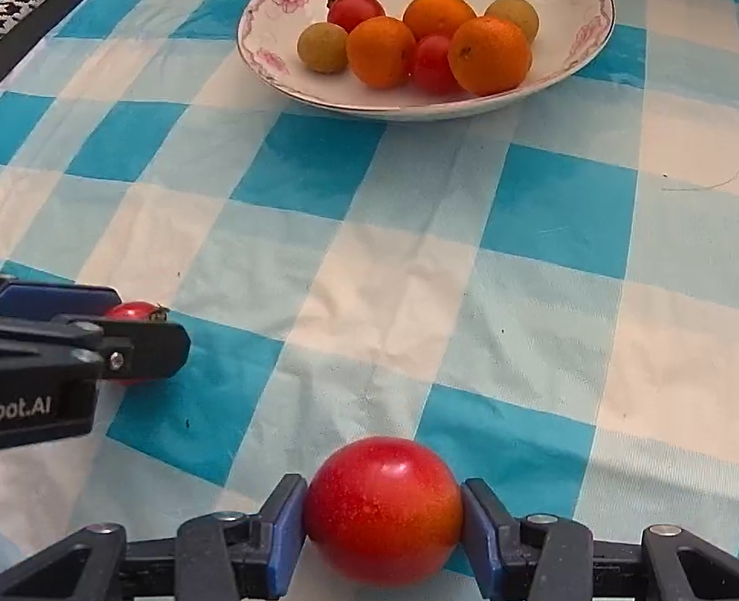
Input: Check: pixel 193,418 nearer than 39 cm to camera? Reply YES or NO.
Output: YES
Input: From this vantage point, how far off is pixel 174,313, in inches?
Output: 8.5
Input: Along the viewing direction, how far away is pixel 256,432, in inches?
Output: 7.3
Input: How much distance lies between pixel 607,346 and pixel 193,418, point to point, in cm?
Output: 14.6
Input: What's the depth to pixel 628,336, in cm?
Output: 17.9
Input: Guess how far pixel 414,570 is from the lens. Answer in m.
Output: 0.117
